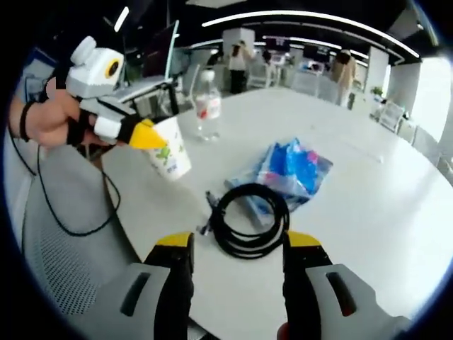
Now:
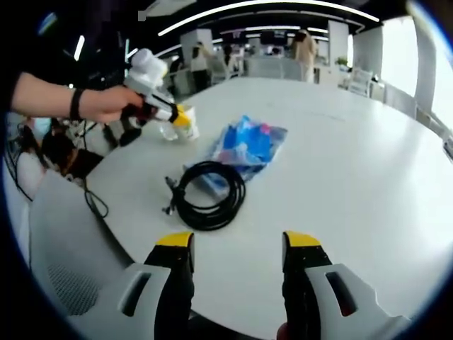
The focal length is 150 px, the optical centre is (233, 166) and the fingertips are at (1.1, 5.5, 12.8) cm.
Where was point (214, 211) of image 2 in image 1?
[253, 240]
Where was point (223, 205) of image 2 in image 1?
[264, 235]
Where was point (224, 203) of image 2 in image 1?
[266, 234]
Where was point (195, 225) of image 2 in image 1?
[231, 251]
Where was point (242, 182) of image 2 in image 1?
[287, 213]
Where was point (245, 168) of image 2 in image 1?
[290, 197]
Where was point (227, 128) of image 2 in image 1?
[274, 146]
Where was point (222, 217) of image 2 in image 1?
[262, 247]
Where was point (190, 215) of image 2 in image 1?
[227, 240]
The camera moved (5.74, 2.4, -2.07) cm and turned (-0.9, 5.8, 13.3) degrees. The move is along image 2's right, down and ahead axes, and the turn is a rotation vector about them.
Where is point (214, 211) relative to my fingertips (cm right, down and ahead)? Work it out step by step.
In image 1: (253, 240)
Lens distortion: too large to triangulate
Depth ≈ 20.3 cm
Right of the camera ≈ -2.8 cm
Down from the camera ≈ 6.4 cm
Offset = (right, down, depth) - fingertips = (-2.8, 6.4, 20.3) - (1.1, 5.5, 12.8) = (-3.9, 0.9, 7.5) cm
Between the fingers? no
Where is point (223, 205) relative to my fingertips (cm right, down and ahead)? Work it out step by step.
In image 1: (264, 235)
Lens distortion: too large to triangulate
Depth ≈ 20.4 cm
Right of the camera ≈ -1.5 cm
Down from the camera ≈ 5.4 cm
Offset = (right, down, depth) - fingertips = (-1.5, 5.4, 20.4) - (1.1, 5.5, 12.8) = (-2.6, -0.1, 7.6) cm
Between the fingers? no
